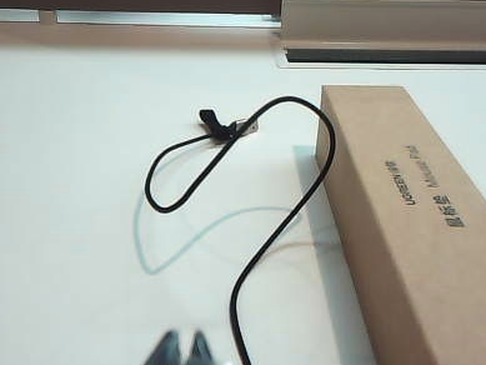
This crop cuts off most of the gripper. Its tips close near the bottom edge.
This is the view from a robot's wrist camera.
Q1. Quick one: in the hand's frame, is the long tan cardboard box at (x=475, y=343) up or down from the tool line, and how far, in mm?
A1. 104 millimetres down

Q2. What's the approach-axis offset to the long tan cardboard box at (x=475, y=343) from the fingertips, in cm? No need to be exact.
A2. 9 centimetres

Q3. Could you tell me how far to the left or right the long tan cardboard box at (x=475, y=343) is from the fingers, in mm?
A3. 101 millimetres right

